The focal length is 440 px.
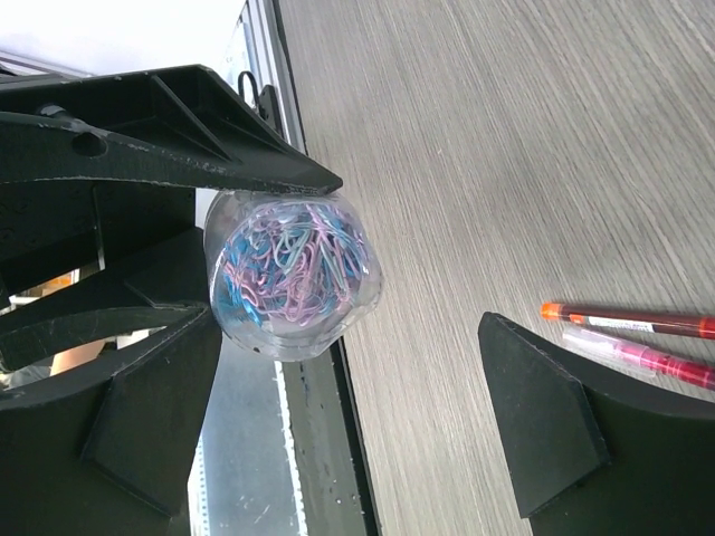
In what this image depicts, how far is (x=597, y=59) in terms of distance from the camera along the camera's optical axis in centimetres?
23.7

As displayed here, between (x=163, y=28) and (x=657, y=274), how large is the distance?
785 mm

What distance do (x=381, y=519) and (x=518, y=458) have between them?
30.2 cm

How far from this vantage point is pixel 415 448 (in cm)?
33.8

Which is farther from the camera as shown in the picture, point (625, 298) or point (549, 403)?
point (625, 298)

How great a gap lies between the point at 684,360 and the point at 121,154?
24.1cm

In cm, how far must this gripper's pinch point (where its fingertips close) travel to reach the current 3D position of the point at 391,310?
22.3

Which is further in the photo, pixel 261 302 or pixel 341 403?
pixel 341 403

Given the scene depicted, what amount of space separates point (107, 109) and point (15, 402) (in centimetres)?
12.0

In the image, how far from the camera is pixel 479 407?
0.290 m

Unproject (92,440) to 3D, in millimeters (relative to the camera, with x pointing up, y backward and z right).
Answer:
(-31, -77, -47)

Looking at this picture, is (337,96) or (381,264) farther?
(337,96)

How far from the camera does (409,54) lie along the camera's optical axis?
1.196ft

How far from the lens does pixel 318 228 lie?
14.8 centimetres

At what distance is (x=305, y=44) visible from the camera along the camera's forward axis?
20.57 inches

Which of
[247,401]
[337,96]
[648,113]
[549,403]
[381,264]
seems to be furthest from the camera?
[247,401]

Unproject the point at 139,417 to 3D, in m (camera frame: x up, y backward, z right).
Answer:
(-0.032, -0.093, -0.047)

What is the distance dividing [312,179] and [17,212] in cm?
10.3

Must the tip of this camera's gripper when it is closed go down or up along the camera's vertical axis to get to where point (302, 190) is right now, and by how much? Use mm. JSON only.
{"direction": "up", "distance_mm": 45}

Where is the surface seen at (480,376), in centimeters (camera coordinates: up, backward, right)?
(-7.3, -29.0, 8.1)

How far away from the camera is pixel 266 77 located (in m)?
0.610

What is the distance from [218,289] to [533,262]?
0.627ft

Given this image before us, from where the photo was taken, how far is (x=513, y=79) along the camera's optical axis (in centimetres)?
28.0

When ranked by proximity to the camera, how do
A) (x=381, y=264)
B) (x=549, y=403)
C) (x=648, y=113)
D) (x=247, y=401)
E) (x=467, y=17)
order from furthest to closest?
(x=247, y=401) > (x=381, y=264) > (x=467, y=17) > (x=648, y=113) > (x=549, y=403)

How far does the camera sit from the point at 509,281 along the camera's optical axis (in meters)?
0.276

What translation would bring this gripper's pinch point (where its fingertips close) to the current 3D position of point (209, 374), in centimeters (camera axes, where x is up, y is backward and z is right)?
(-1.5, 1.4, -4.4)

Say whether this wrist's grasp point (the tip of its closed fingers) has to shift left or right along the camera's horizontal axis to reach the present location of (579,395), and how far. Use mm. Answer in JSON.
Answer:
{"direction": "right", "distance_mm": 44}
